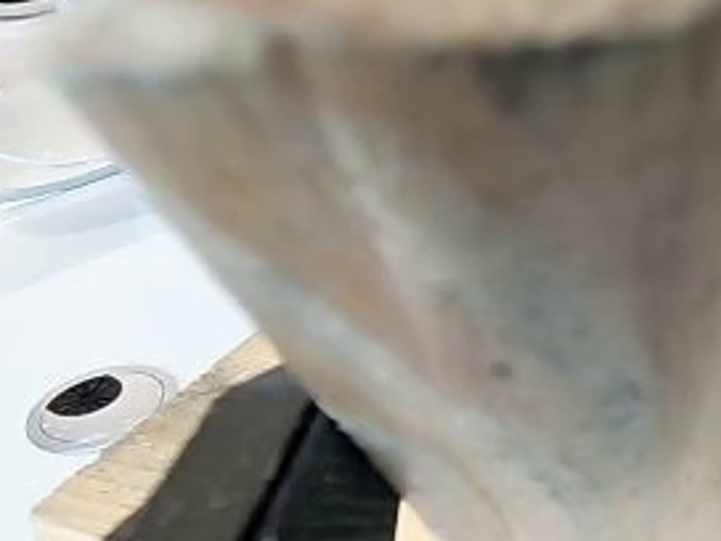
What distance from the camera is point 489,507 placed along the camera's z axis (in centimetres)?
7.8

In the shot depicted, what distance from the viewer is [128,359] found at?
423 millimetres

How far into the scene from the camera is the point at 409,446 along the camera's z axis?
7.3 centimetres

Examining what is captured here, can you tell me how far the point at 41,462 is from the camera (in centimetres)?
36.7

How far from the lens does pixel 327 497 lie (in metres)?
0.070

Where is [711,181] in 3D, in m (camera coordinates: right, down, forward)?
(0.021, -0.006, 0.046)

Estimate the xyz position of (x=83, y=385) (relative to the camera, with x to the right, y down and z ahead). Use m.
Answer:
(-0.119, 0.052, 0.402)

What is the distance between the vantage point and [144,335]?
1.447 feet

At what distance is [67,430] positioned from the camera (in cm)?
37.7

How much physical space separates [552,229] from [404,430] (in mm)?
27

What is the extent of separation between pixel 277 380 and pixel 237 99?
0.036 metres

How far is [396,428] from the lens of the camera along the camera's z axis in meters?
0.070

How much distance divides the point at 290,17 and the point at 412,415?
3.4 centimetres

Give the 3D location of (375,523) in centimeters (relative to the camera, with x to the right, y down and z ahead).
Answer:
(0.1, 2.5, 8.1)

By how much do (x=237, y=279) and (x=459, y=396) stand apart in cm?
1.9

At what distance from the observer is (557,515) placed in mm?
74
